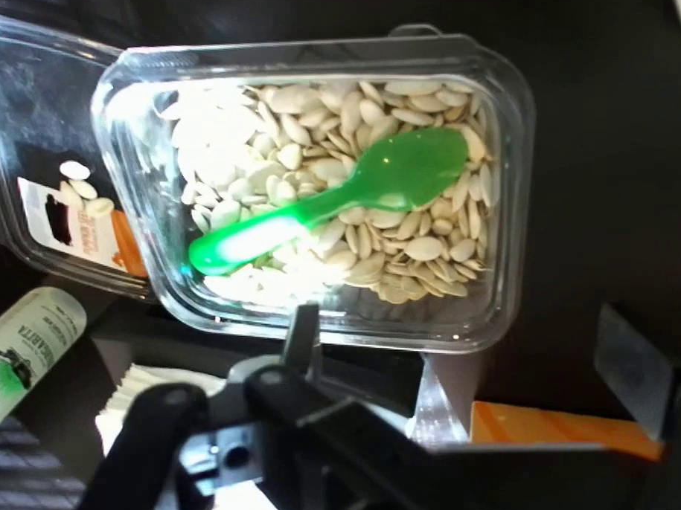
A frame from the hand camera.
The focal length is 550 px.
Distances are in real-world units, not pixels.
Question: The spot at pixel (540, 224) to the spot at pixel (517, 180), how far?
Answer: 38 mm

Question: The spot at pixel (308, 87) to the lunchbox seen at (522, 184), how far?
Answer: 118 mm

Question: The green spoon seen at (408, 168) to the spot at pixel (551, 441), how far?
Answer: 207 mm

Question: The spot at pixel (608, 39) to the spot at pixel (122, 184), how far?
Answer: 256 mm

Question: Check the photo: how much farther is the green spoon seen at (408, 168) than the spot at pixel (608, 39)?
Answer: 40 mm

